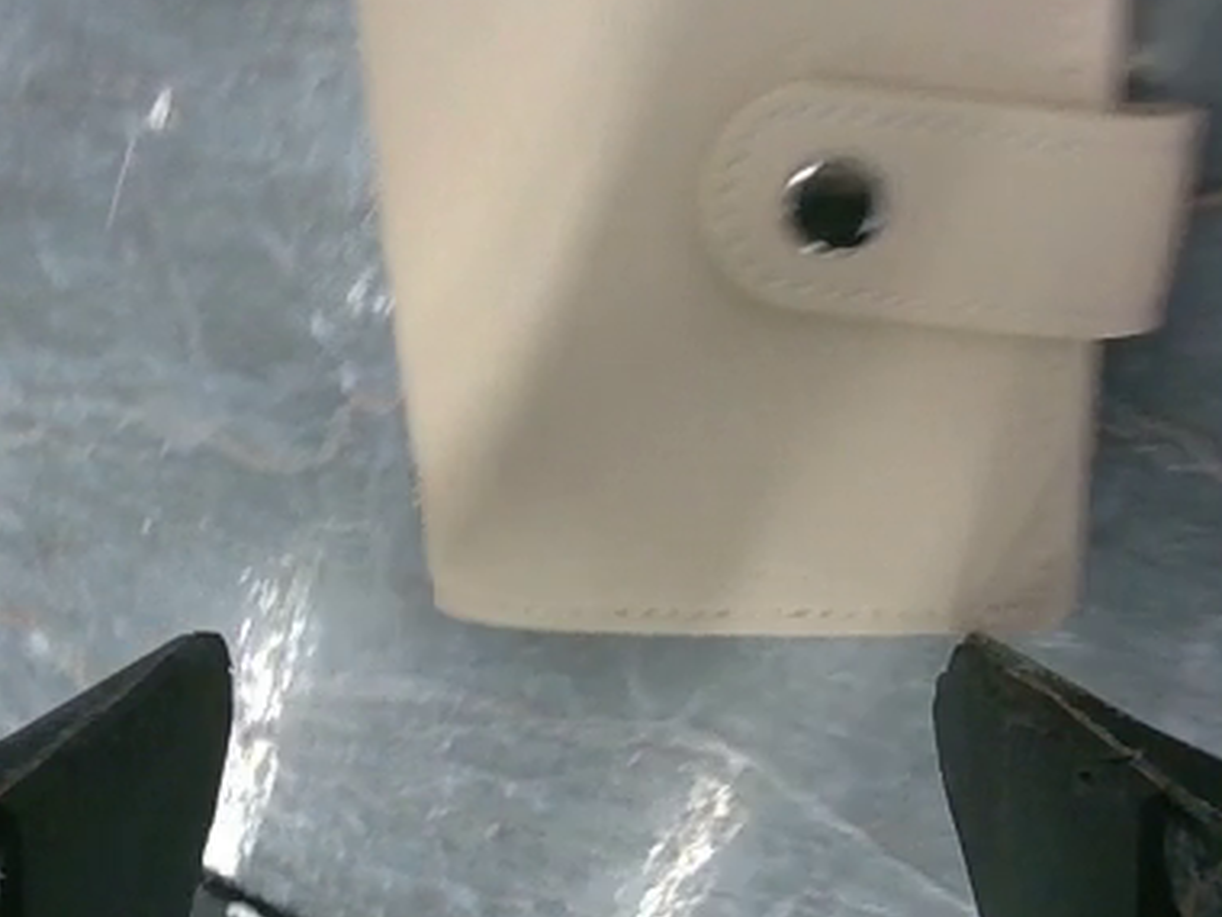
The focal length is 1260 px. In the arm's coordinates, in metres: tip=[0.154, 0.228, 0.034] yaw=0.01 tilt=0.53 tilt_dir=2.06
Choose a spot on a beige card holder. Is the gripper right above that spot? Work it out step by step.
Beige card holder: pixel (776, 207)
Where the gripper would land: (609, 609)
Offset right in the picture ≈ 0.020 m
Offset up in the picture ≈ 0.054 m
Picture right, in the arm's axes = (cos(yaw), sin(yaw)) = (cos(0.01), sin(0.01)) = (1.000, 0.010)
Picture up, in the arm's axes = (-sin(yaw), cos(yaw)) = (-0.010, 1.000)
Move = offset right · picture right + offset up · picture up = 0.020 · (1.000, 0.010) + 0.054 · (-0.010, 1.000) = (0.019, 0.054) m
New position = tip + move = (0.154, 0.228) + (0.019, 0.054) = (0.173, 0.282) m
Length of the move = √(0.019² + 0.054²) = 0.057 m
Lined up (within 0.02 m)? 0.057 ≥ 0.02, so no
